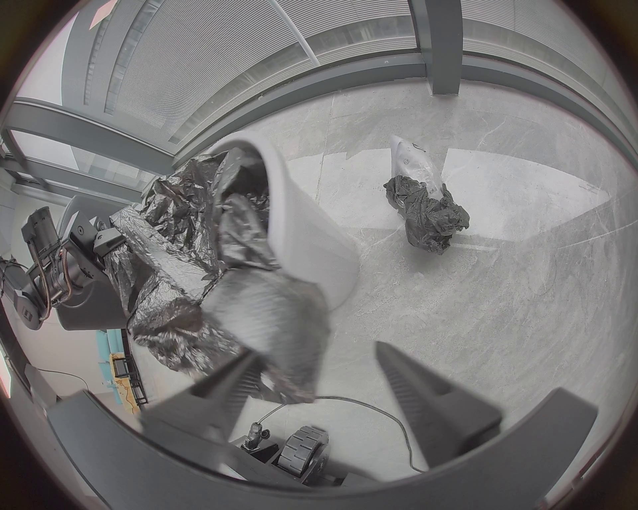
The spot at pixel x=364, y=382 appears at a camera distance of 258 mm.
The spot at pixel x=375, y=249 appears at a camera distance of 284 mm.
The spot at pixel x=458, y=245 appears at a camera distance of 226 mm.
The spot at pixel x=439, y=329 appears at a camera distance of 217 mm.
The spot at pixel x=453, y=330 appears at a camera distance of 206 mm.
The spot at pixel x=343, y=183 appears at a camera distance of 328 mm.
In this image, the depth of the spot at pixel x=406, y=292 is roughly 250 mm.
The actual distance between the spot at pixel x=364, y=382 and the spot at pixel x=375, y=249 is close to 240 mm.
